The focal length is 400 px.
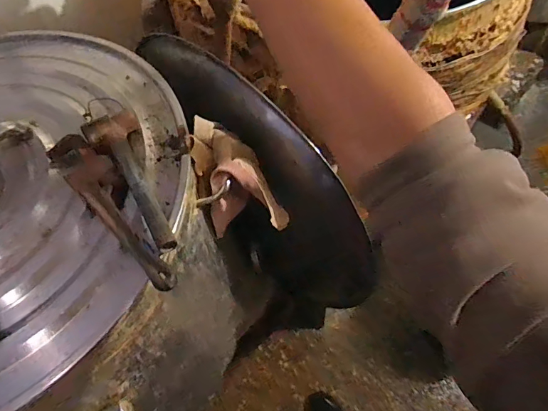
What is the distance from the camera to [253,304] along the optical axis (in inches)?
41.09

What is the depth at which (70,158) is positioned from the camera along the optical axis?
23.97 inches

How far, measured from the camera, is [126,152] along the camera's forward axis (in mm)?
584

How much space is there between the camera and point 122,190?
1.825ft

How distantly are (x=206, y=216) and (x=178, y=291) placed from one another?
14.2cm

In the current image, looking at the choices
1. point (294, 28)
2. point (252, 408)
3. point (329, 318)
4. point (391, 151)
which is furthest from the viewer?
point (329, 318)

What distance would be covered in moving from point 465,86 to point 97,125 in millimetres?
647

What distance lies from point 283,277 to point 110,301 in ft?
2.166

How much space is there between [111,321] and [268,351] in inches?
48.62

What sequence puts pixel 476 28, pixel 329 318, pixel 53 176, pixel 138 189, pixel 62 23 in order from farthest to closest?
pixel 329 318 → pixel 62 23 → pixel 476 28 → pixel 53 176 → pixel 138 189

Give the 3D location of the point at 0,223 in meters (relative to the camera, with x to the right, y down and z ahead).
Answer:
(-0.394, 0.026, 0.578)

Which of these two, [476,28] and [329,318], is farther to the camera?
[329,318]

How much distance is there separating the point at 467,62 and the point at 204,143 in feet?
1.532

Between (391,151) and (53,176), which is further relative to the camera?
(53,176)

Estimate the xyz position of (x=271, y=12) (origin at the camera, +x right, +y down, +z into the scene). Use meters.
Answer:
(-0.002, -0.147, 0.305)

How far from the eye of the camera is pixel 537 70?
2.053 metres

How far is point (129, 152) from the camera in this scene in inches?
23.02

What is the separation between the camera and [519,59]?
201.0cm

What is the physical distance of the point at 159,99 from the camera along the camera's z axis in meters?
0.668

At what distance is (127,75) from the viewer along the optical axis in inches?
27.99

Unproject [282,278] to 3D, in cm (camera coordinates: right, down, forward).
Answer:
(2.5, 20.2, 111.5)

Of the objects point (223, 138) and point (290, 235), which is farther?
point (290, 235)

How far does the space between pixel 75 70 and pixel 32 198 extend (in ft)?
0.868
